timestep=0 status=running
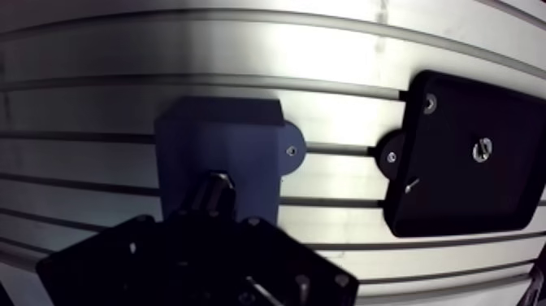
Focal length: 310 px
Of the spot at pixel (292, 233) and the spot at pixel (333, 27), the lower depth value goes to the spot at pixel (333, 27).
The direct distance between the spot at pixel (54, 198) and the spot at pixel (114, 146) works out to 0.11 metres.
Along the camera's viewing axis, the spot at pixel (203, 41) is 0.21 metres out.
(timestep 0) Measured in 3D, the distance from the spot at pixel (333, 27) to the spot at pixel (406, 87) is 0.08 metres.
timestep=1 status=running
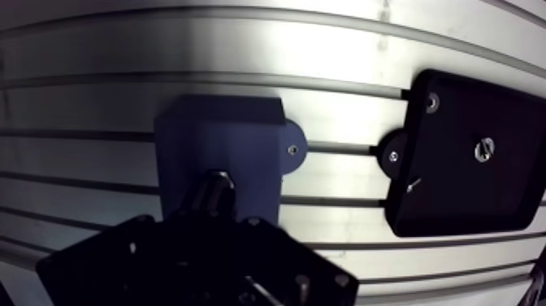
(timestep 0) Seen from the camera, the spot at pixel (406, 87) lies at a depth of 0.23 metres.
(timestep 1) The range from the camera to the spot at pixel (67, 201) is 0.27 metres.
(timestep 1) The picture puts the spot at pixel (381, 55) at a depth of 0.22 metres.
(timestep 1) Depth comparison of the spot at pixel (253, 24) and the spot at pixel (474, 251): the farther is the spot at pixel (474, 251).
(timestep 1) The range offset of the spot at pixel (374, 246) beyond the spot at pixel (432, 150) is 0.05 metres.
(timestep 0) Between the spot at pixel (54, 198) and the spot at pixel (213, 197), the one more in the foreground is the spot at pixel (213, 197).
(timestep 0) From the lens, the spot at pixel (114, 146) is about 0.25 metres away.
